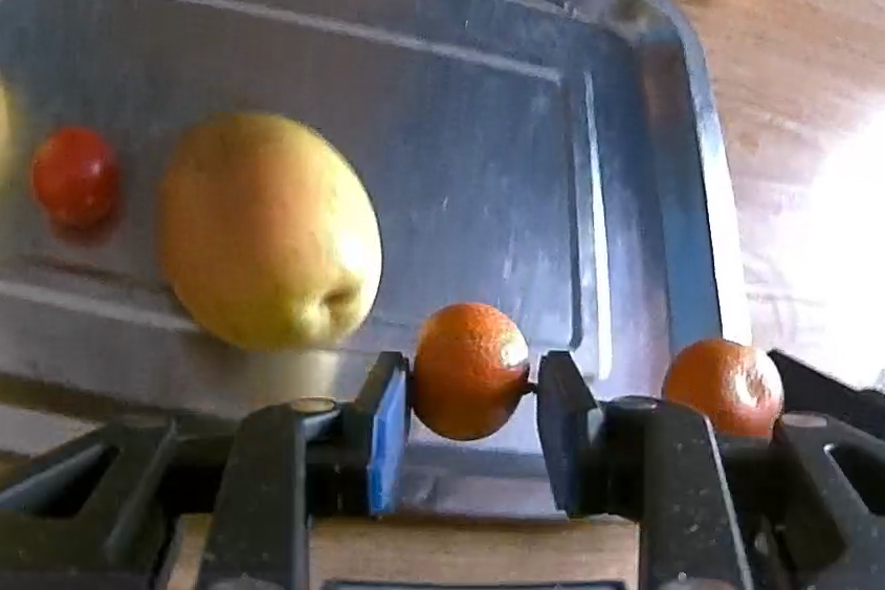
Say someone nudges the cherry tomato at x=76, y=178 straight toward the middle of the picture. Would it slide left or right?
Right
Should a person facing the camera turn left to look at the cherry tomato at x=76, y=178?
No
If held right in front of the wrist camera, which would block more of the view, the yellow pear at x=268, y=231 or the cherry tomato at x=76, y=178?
The yellow pear
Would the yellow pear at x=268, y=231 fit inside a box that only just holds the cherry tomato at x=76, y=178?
No
